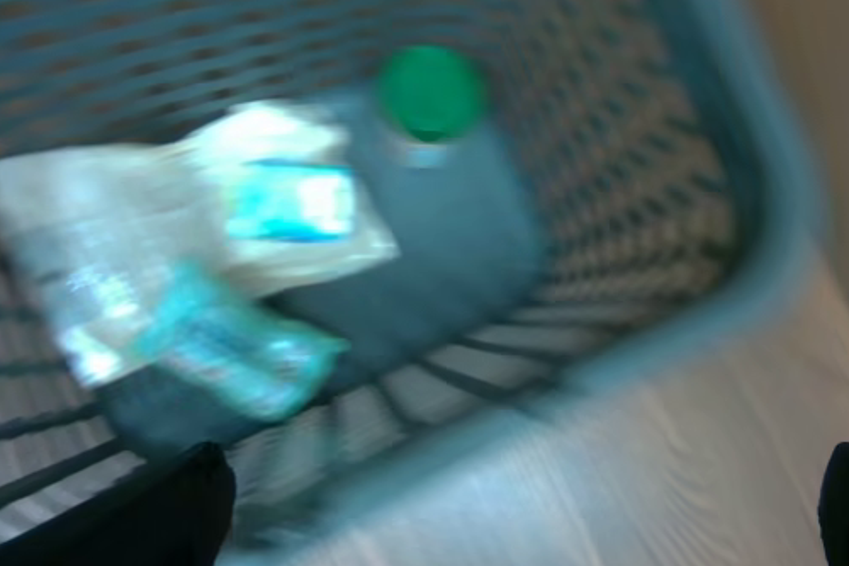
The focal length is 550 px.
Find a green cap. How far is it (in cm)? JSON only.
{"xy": [430, 79], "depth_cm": 39.9}
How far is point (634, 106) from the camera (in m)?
0.33
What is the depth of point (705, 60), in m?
0.27
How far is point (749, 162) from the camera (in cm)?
26.6
